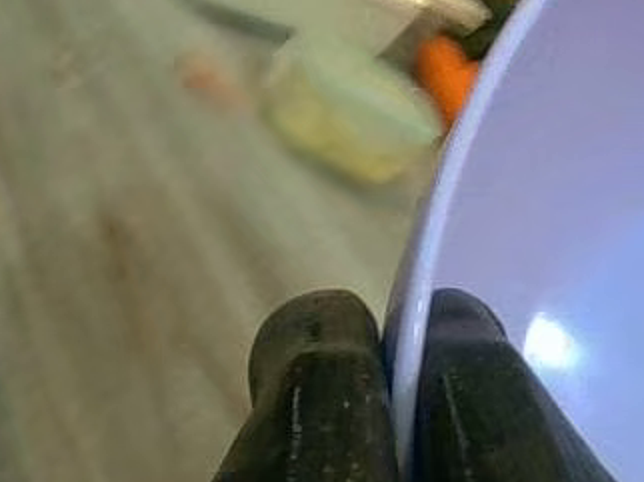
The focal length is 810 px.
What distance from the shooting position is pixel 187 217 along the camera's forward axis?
1.089ft

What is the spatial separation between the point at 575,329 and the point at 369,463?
6.8 cm

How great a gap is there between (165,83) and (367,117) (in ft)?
0.334

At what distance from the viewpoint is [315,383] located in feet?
0.222

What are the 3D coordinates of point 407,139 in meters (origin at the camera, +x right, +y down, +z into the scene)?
(0.045, -0.054, 0.433)

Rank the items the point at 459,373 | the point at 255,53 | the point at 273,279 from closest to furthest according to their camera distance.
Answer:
1. the point at 459,373
2. the point at 273,279
3. the point at 255,53

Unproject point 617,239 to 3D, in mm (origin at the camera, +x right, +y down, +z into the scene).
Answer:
(45, 0, 121)

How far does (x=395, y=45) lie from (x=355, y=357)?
555 mm

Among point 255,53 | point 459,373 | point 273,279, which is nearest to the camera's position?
point 459,373

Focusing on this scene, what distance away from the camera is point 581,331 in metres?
0.119

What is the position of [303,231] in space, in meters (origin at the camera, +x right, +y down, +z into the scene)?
(-0.008, -0.004, 0.377)

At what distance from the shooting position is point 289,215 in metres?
0.380

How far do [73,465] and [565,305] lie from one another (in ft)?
0.500

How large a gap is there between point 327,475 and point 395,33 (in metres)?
0.556

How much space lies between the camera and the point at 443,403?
67 mm

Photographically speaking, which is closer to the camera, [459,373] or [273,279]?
[459,373]

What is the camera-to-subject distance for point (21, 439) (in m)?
0.215

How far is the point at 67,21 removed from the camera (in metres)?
0.389

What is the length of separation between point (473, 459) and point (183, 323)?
0.231m

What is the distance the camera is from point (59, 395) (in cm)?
23.3

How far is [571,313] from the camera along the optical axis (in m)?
0.119
